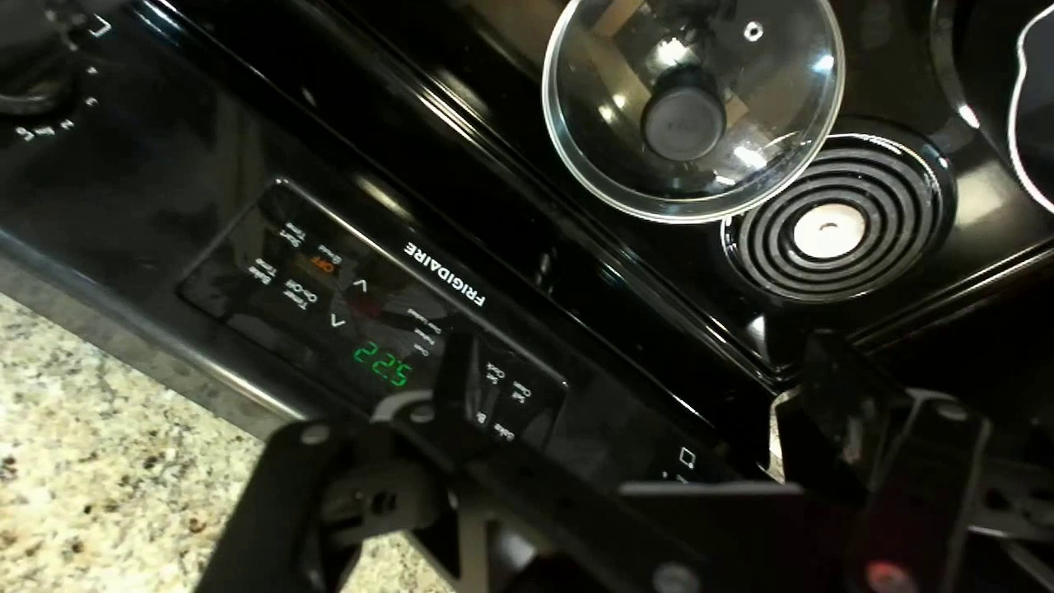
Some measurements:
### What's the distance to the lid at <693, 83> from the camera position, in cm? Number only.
38.3

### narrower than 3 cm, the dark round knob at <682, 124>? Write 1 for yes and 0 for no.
0

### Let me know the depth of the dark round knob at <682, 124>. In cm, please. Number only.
38.7

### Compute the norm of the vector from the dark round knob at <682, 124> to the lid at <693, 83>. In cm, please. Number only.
2.6

